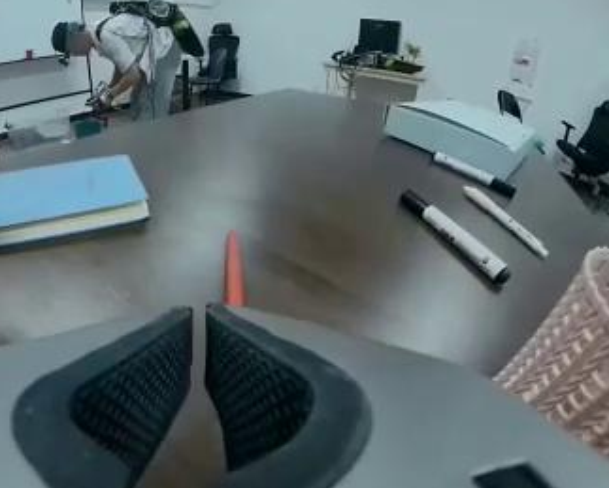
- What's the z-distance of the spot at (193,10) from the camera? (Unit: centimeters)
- The depth is 306.0 cm.
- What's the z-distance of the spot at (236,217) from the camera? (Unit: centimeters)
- The depth is 27.2 cm.
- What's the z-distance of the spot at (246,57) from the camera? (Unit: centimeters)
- The depth is 365.3 cm.
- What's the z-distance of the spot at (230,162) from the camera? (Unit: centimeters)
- The depth is 36.5 cm.
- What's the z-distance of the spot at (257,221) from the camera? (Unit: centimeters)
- The depth is 27.5 cm.
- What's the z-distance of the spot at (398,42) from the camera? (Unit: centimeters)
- The depth is 258.6 cm.
